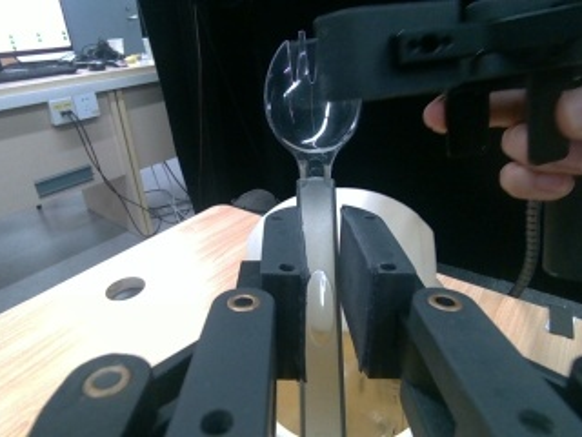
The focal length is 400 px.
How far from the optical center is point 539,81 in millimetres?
139

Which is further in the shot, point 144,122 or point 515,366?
point 144,122

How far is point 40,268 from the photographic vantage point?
1.557 metres

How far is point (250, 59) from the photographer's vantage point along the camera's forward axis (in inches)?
56.45

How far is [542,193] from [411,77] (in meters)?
0.106

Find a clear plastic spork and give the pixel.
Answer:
(311,101)

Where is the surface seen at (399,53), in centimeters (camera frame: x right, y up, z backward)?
(2.9, 4.4, -10.6)

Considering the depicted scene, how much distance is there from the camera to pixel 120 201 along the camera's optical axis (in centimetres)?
164.5

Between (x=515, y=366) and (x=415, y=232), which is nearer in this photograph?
(x=515, y=366)

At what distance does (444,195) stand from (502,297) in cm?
79.4

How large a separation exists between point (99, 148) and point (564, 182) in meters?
1.578

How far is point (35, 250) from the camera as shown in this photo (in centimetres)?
168.3

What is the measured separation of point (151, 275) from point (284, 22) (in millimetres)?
1037

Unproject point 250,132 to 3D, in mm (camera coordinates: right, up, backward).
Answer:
(-169, 354, -1611)

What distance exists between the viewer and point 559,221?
18.0cm

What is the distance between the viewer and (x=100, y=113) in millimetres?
1443

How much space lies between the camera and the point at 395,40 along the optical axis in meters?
0.105
